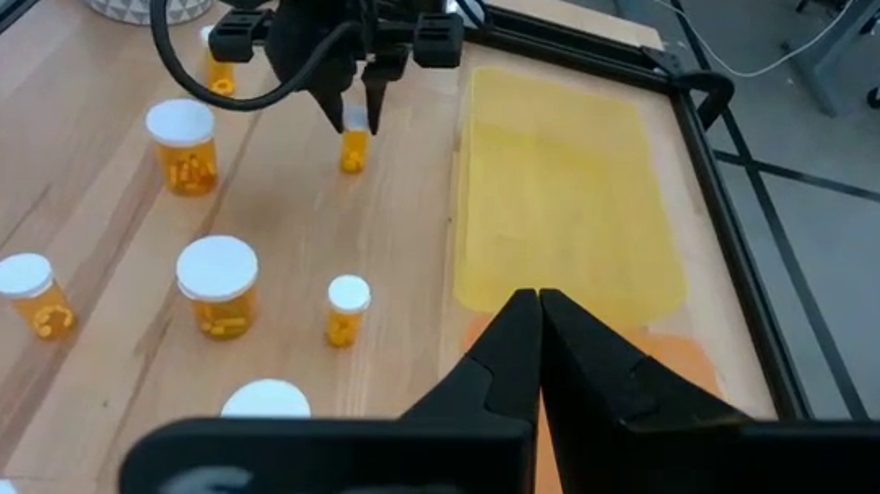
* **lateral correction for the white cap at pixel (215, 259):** left
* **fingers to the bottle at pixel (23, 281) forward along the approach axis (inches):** 6.3
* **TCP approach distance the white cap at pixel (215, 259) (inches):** 7.8
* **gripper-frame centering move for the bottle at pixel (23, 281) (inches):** left 10.4, down 3.0
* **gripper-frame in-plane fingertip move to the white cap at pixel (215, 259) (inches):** left 6.9, down 3.2
